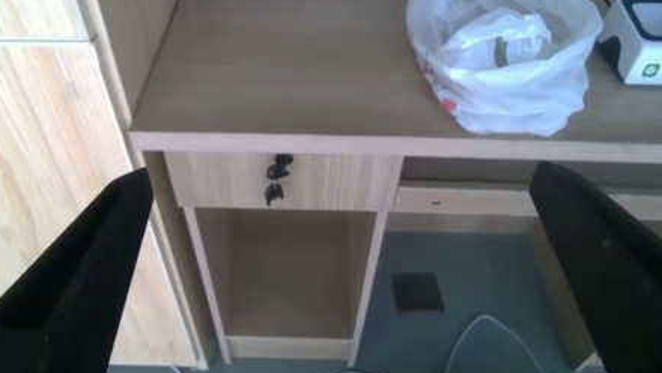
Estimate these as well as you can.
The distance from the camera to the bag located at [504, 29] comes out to 48.6 cm.
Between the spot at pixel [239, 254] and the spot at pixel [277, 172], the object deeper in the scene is the spot at pixel [239, 254].
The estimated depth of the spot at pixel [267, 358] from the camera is 97.6 cm.
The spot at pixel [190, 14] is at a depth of 65.8 cm.
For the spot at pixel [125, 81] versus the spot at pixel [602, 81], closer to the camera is the spot at pixel [125, 81].
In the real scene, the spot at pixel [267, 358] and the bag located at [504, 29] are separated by 75.9 cm, point to point.
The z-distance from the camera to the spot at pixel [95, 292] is 9.3 cm.
